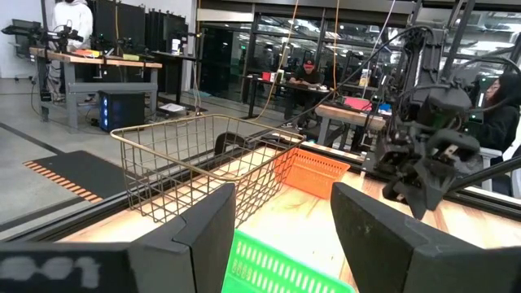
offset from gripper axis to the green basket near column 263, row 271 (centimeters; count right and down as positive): -0.9, 17.2
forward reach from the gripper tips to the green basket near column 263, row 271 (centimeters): 13.1
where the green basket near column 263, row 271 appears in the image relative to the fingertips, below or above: below
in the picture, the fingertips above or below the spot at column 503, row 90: below
